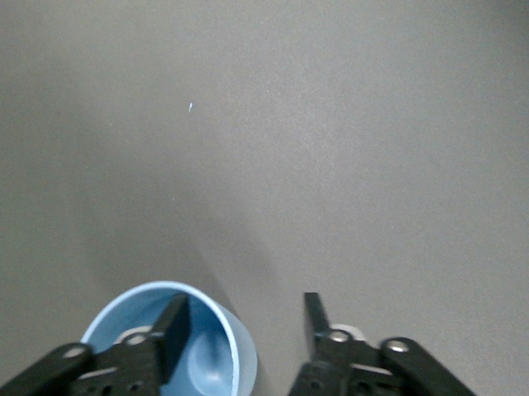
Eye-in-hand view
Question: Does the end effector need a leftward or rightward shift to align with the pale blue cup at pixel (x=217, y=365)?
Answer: left

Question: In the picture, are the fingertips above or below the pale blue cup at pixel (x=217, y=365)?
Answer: above

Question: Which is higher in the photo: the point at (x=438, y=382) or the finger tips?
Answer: the finger tips

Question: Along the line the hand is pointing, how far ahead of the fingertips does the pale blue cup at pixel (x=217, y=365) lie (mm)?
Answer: 55

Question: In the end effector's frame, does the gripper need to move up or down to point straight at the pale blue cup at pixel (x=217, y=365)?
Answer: down

